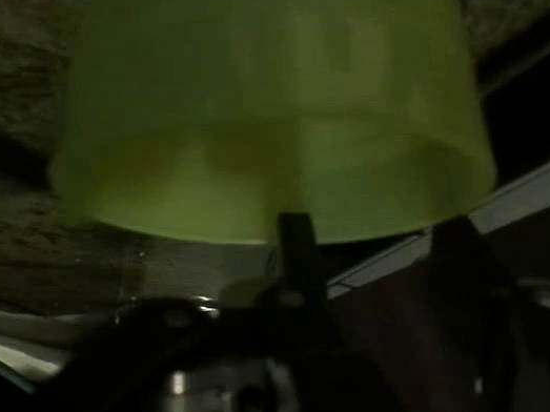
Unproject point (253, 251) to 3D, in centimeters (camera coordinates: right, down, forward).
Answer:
(-1.3, 2.6, 44.7)

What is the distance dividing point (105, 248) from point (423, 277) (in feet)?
0.868

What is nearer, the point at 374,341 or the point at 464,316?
the point at 464,316

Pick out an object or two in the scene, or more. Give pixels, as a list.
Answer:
- green cup (279, 4)

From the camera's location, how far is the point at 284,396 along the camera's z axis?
0.103m

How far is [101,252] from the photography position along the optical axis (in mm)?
473

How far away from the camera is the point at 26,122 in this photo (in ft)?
1.028

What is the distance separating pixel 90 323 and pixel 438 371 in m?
0.487

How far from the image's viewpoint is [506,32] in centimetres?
23.1

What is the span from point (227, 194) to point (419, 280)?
10.5 centimetres

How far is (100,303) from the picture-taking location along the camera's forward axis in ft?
1.964

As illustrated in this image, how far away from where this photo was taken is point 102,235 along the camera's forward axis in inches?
17.38

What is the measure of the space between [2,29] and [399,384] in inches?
6.82

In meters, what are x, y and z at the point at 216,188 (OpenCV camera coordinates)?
(-0.013, -0.004, 0.167)

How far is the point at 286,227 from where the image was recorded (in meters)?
0.158

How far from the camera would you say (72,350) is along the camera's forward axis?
0.808m

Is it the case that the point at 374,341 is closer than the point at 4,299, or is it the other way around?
the point at 374,341

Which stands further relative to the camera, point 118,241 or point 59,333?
point 59,333
